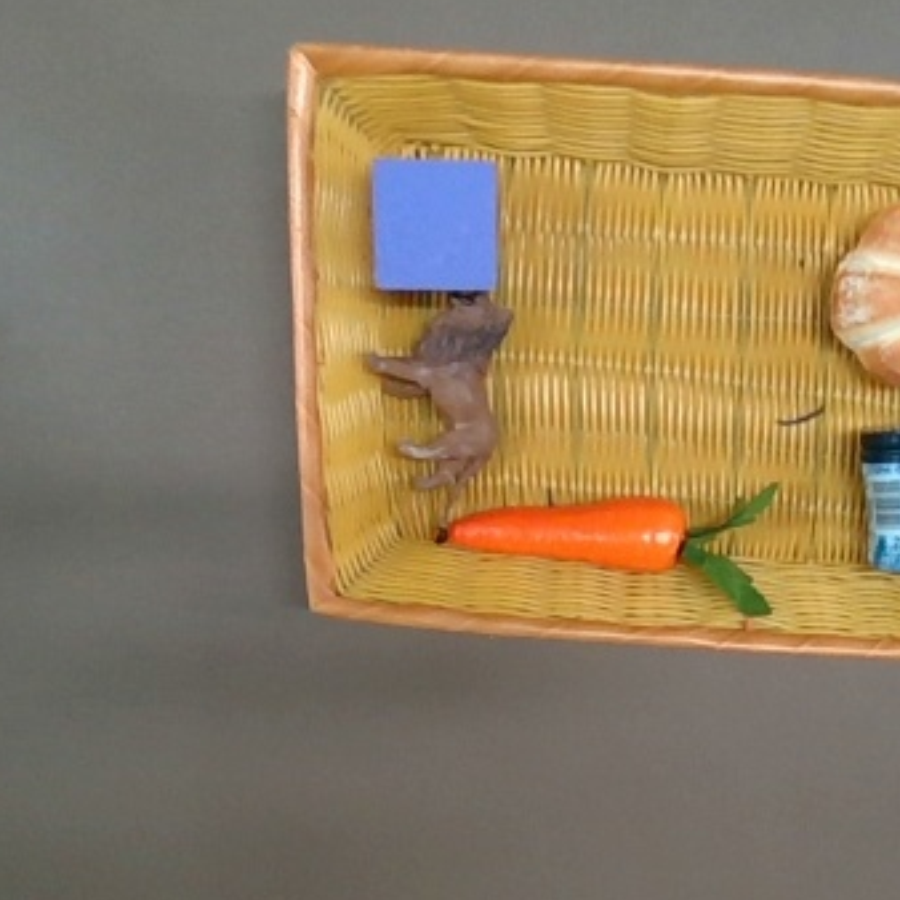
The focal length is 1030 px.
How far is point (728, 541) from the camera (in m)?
0.59
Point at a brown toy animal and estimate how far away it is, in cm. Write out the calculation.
Location: (461, 336)
Endpoints: (432, 320), (487, 464)
Size in the image = √((487 − 432)² + (464 − 320)²) = 154 px
True size ≈ 8.2 cm
Depth = focal length × true size ÷ size in the image = 1030 × 8.2 ÷ 154 = 54.8 cm
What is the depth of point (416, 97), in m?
0.50
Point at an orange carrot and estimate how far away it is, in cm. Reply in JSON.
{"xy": [632, 533], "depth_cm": 56.1}
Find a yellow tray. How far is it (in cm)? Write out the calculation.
Location: (685, 209)
Endpoints: (658, 643), (694, 66)
Size in the image = √((694 − 658)² + (643 − 66)²) = 578 px
True size ≈ 28.1 cm
Depth = focal length × true size ÷ size in the image = 1030 × 28.1 ÷ 578 = 50.1 cm
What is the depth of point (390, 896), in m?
0.64
